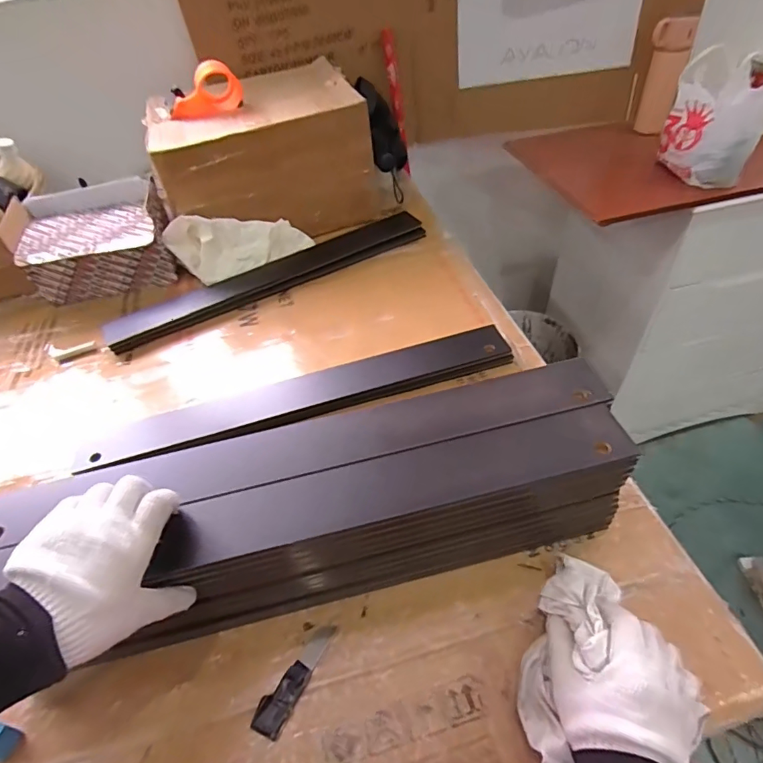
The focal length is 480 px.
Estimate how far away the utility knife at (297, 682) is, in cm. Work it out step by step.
Edges: (322, 626), (262, 735)
Actual span parallel to the image plane ~ 11.2 cm
Apparent span = sqrt((322 - 262)**2 + (735 - 626)**2) = 124 px
Distance from the camera = focal length * actual span / apparent span = 480 * 11.2 / 124 = 43.4 cm
